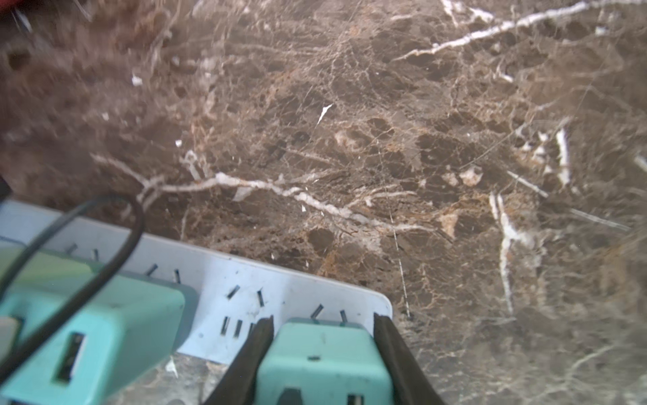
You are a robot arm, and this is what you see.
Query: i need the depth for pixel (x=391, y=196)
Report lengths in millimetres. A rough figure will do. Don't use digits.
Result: one hundred fifty-three millimetres
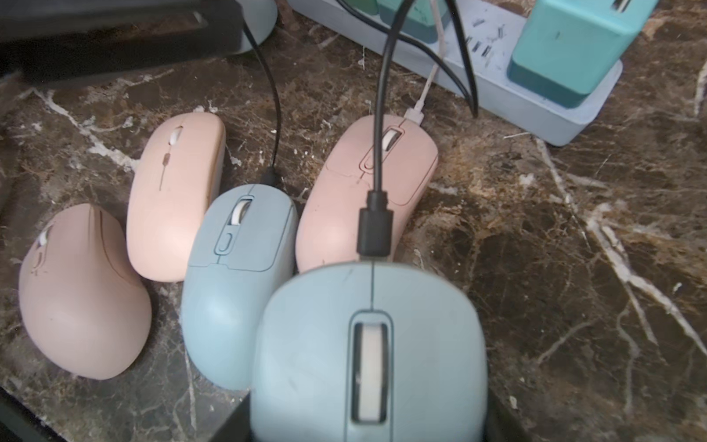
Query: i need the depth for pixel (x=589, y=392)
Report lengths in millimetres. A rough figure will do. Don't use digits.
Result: one hundred forty-one millimetres
